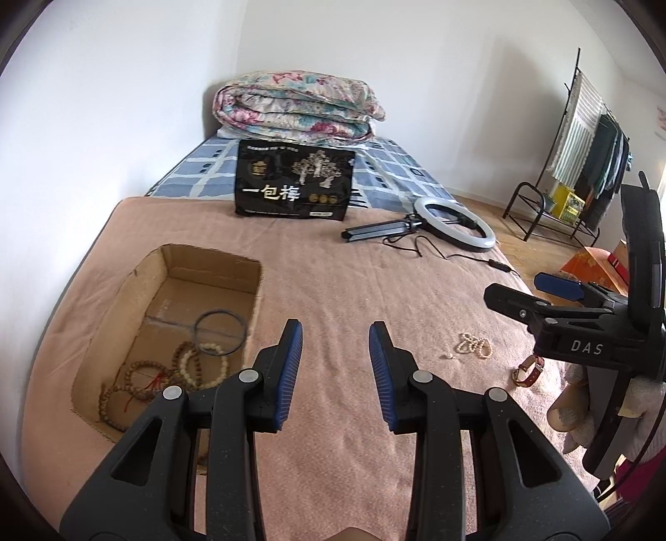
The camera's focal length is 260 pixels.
camera depth of pixel (284, 139) - 1.02 m
pixel (395, 132) depth value - 1.50 m
closer to viewer pixel (389, 117) vs pixel (446, 183) - pixel (389, 117)
